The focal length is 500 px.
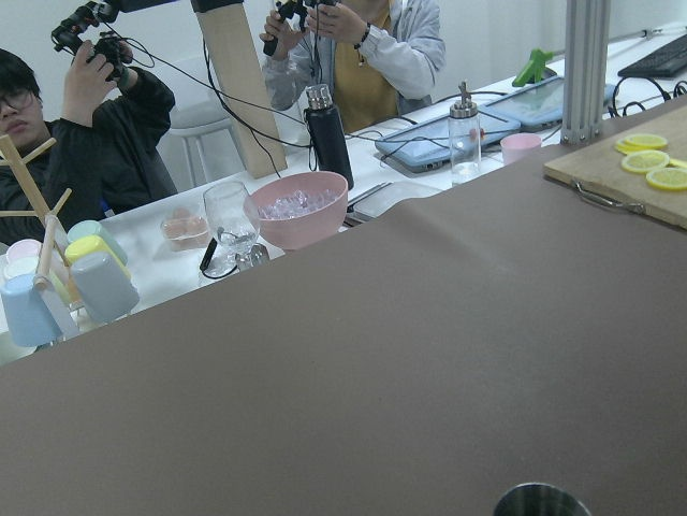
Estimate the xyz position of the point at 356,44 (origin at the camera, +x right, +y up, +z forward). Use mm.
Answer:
(34, 576, 1331)

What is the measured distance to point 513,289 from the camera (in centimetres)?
56.0

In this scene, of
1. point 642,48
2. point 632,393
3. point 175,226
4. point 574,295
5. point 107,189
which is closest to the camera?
point 632,393

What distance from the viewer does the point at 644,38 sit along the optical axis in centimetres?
166.9

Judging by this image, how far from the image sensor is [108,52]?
1097 mm

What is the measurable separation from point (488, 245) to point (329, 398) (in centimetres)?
30.1

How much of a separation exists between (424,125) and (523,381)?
956mm

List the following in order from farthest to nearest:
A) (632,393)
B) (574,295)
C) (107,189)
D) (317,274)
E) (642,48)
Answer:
1. (642,48)
2. (107,189)
3. (317,274)
4. (574,295)
5. (632,393)

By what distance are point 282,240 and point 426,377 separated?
0.461 m

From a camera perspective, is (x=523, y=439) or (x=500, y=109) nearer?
(x=523, y=439)

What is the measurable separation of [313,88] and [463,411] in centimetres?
78.0

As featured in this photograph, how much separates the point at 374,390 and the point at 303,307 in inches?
6.59

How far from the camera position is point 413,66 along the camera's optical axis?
1386 millimetres

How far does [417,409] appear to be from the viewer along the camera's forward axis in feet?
1.467

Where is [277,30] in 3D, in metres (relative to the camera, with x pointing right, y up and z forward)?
(-0.169, 0.583, 1.265)

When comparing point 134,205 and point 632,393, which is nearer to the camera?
point 632,393

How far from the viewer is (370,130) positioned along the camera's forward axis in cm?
142.6

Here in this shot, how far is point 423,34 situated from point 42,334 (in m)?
1.260

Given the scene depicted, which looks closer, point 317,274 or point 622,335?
point 622,335

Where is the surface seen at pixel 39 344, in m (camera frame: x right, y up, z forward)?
(-0.426, -0.117, 0.695)

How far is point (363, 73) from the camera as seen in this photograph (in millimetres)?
1592

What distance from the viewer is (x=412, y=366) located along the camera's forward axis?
0.493 m

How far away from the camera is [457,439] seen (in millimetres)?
414
